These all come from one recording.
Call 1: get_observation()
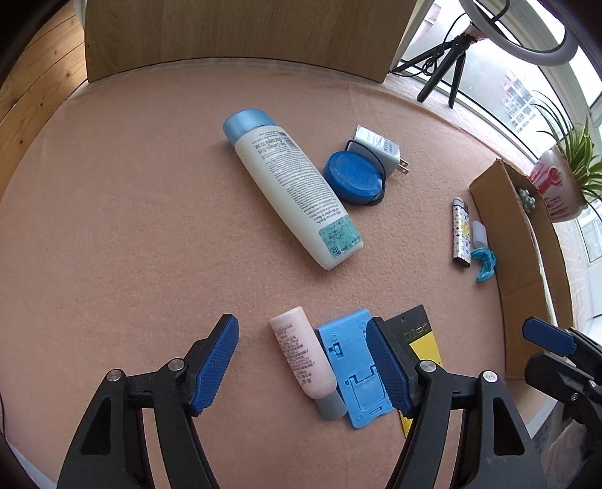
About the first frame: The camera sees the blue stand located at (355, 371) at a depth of 5.1 in.
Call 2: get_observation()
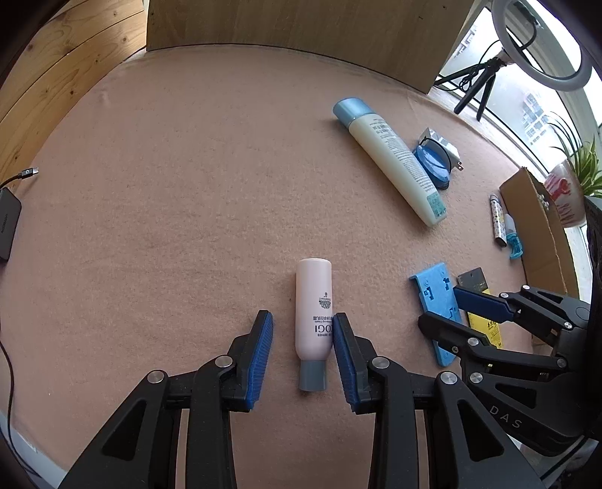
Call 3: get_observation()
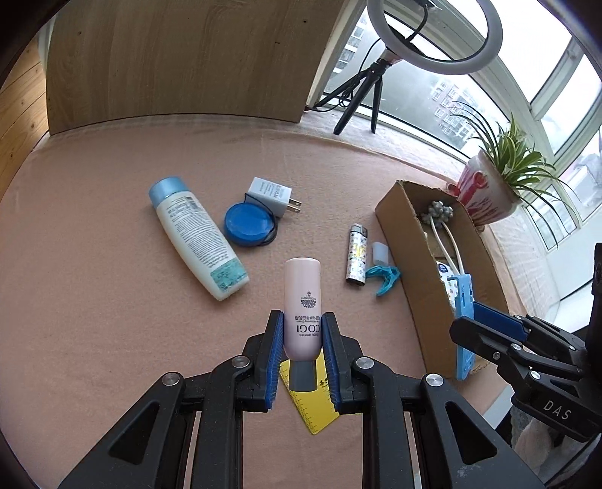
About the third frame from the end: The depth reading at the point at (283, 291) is 5.7 in.
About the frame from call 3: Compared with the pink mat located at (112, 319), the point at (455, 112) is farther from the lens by 15.5 in.
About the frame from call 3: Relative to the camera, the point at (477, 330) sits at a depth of 4.1 in.
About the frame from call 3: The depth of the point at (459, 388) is 8.9 in.
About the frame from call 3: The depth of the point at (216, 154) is 11.2 in.
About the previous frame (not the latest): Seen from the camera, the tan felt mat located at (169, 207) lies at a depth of 5.4 in.
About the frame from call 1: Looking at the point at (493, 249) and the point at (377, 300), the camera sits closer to the point at (377, 300).
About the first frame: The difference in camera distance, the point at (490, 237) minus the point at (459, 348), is 2.0 in.
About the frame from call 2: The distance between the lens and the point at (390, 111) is 9.6 in.
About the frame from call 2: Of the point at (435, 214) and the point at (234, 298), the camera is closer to the point at (234, 298).
